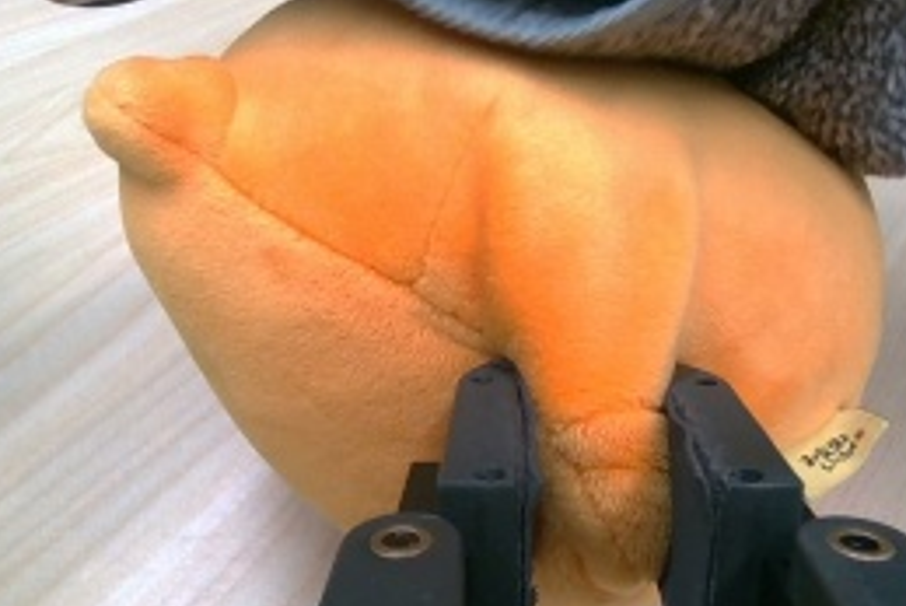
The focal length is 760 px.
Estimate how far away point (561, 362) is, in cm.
8.9
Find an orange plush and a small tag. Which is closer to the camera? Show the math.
Orange plush: at (425, 204), depth ≈ 9.2 cm
Small tag: at (827, 460), depth ≈ 11.5 cm
Depths: 9.2 < 11.5
Closer: orange plush
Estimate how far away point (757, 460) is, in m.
0.08
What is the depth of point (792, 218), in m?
0.10
